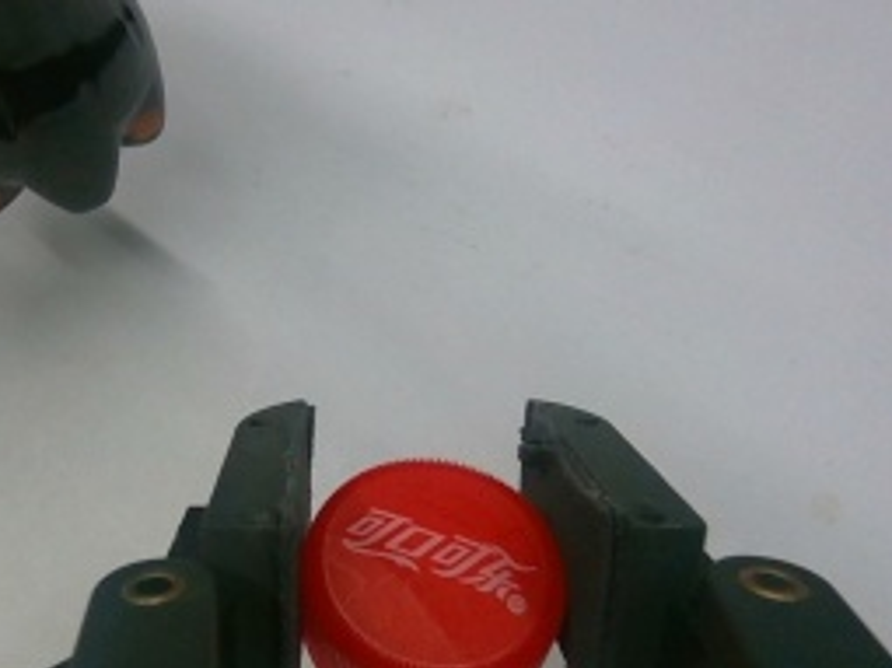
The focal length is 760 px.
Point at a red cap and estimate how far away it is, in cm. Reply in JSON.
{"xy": [435, 578], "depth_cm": 8.0}
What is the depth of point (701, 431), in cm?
17.4
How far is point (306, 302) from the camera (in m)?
0.21
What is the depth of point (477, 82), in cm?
24.1
